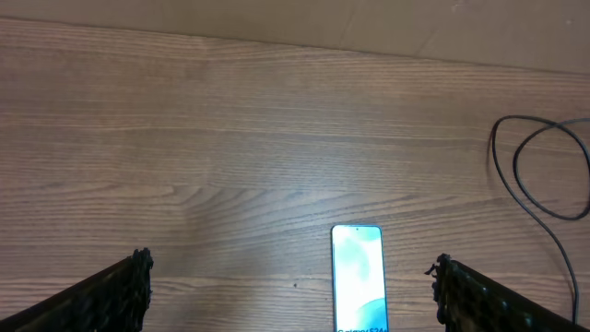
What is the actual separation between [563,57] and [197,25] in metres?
0.662

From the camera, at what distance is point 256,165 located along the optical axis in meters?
0.454

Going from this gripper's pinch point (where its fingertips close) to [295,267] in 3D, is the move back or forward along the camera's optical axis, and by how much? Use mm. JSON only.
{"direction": "forward", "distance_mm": 328}

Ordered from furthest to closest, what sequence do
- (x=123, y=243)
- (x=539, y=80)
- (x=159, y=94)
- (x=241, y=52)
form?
(x=539, y=80)
(x=241, y=52)
(x=159, y=94)
(x=123, y=243)

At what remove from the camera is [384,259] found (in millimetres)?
444

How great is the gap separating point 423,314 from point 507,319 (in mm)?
430

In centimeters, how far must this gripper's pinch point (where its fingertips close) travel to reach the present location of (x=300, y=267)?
34.7

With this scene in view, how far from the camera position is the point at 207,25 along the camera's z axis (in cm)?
47.8

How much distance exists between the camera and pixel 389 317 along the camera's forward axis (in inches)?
16.69

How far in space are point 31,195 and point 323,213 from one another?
40.1cm

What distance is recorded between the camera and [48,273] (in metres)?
0.378

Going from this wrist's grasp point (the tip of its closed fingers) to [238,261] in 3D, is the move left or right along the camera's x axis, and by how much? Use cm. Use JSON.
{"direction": "left", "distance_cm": 7.9}

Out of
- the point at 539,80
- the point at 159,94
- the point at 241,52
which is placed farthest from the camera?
the point at 539,80

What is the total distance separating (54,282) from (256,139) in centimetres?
32.2

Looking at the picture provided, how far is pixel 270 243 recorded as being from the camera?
427 mm

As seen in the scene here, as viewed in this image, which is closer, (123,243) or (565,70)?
(123,243)

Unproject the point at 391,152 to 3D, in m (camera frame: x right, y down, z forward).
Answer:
(0.157, -0.023, 0.492)

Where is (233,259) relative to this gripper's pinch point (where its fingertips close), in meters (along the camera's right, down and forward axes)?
(-0.085, 0.095, 0.319)

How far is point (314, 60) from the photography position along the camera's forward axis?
51.7cm

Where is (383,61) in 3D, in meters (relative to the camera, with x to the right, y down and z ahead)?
(0.157, -0.189, 0.537)

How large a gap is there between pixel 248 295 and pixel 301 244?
0.100m

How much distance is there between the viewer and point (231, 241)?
0.420m

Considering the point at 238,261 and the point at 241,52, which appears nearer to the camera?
the point at 238,261

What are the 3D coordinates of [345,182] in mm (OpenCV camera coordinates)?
(77, 24, 467)

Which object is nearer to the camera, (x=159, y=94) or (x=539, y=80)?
(x=159, y=94)

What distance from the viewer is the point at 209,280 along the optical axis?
403 mm

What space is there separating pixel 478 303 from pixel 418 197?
1.406 feet
